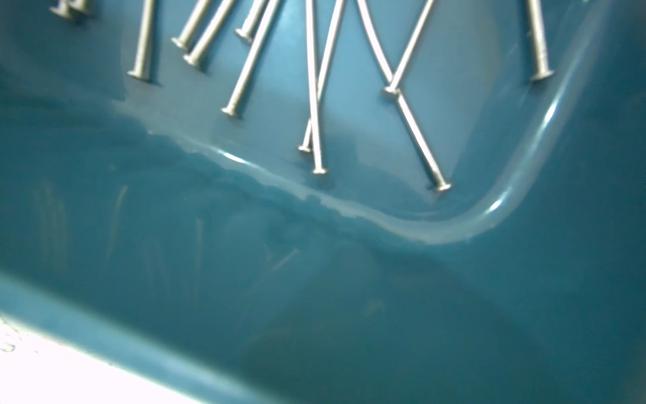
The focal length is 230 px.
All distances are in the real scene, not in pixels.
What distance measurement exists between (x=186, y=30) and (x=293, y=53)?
0.04 m

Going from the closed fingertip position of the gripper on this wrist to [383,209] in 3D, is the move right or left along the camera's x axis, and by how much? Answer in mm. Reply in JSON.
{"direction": "right", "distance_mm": 23}

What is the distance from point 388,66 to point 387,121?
0.056 ft

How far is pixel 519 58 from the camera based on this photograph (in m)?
0.07

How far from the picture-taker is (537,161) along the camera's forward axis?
75mm

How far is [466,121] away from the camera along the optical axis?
0.259ft

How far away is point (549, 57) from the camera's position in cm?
7.4

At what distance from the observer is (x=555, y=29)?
72 mm

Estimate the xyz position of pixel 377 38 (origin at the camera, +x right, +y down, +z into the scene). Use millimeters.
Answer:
(20, -51, 78)

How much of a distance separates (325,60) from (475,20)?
2.01 inches

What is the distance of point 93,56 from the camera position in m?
0.09

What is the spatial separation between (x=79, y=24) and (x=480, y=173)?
0.515 feet

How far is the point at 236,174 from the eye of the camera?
0.268 ft

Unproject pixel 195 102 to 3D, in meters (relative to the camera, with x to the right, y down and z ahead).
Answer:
(-0.047, -0.033, 0.085)

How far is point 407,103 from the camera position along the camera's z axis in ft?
0.26

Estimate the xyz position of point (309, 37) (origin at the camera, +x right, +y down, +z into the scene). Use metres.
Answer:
(-0.004, -0.052, 0.079)

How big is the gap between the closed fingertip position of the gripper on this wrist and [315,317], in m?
0.06

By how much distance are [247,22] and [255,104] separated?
2.5cm

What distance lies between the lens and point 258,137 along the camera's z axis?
85 mm

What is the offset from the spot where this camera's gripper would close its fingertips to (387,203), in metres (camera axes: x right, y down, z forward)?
(0.024, -0.049, -0.011)

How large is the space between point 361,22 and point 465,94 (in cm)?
4.3
